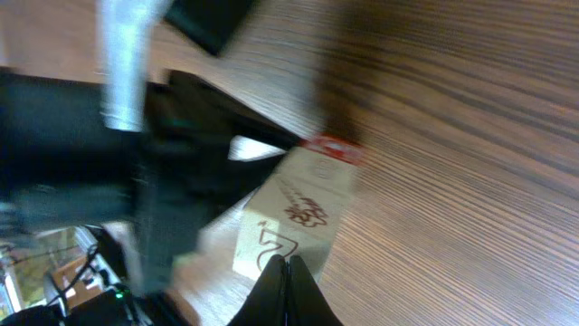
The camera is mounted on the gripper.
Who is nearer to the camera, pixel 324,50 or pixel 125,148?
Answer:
pixel 125,148
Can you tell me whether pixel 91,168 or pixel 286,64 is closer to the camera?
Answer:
pixel 91,168
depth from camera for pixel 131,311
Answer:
about 0.380 m
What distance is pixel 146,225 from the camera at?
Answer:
about 0.093 m
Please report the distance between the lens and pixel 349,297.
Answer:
about 0.192 m
